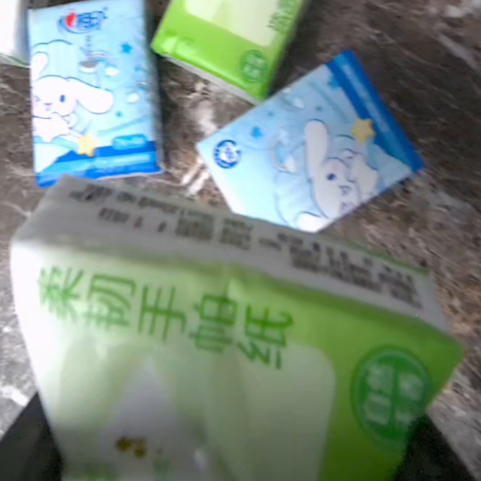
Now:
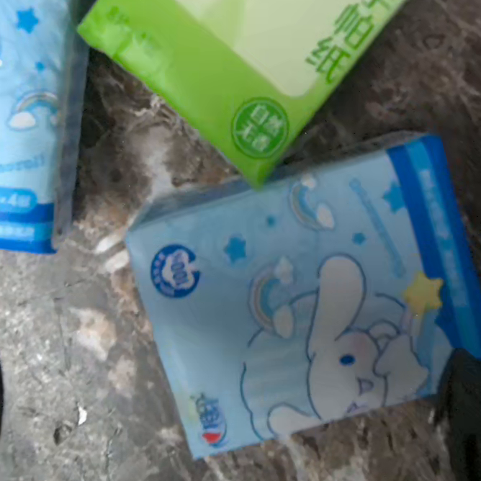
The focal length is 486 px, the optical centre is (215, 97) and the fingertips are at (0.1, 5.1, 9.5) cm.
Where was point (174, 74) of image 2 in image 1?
[204, 53]
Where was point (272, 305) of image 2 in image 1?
[282, 157]
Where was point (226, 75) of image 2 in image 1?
[229, 44]
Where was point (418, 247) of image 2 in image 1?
[352, 105]
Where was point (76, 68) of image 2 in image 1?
[153, 72]
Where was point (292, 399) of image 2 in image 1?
[307, 208]
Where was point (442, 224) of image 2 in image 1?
[362, 90]
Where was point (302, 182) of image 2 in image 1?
[283, 92]
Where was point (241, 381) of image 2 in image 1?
[276, 204]
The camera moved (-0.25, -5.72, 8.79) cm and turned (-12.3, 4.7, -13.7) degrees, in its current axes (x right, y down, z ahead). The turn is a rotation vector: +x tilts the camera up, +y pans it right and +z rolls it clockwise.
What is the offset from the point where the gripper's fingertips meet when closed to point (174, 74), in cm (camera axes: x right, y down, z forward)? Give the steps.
In image 1: (204, 53)
Lens distortion: small
Corrected for the turn = (204, 53) rotated by (12.3, -4.7, 13.7) degrees = (187, -62)
Disparity in y = -62 - 74 = -136 px
Pixels from centre = -62 - 97 = -159 px
Depth = (focal length · move down - pixels from centre · move ahead) / disparity = (486 · (-5.72) - (-159) · 8.79) / (-136) = (-2779.92 - (-1397.61)) / (-136) = -1382.31 / (-136) = 10.2 cm
Right of the camera = (x - centre x) · depth / focal length = (174 - 215) · 10.2 / 486 = -0.9 cm
Down from the camera = (y - centre y) · depth / focal length = (74 - 97) · 10.2 / 486 = -0.5 cm
From the fingertips = (right, down, depth) - fingertips = (-0.9, -0.5, 10.2) - (0.1, 5.1, 9.5) = (-1.0, -5.6, 0.7) cm
If I closed now, would that point be between the fingertips? no
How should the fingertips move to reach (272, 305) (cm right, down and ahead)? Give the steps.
In image 1: (282, 157)
Lens distortion: small
Corrected for the turn = (282, 157) rotated by (12.3, -4.7, 13.7) degrees = (238, 62)
Disparity in y = 62 - 305 = -243 px
Pixels from centre = 62 - 97 = -35 px
Depth = (focal length · move down - pixels from centre · move ahead) / disparity = (486 · (-5.72) - (-35) · 8.79) / (-243) = (-2779.92 - (-307.65)) / (-243) = -2472.27 / (-243) = 10.2 cm
Right of the camera ≈ 1.2 cm
Down from the camera ≈ 4.1 cm
From the fingertips = (right, down, depth) - fingertips = (1.2, 4.1, 10.2) - (0.1, 5.1, 9.5) = (1.1, -1.0, 0.7) cm
If I closed now, would that point be between the fingertips? maybe
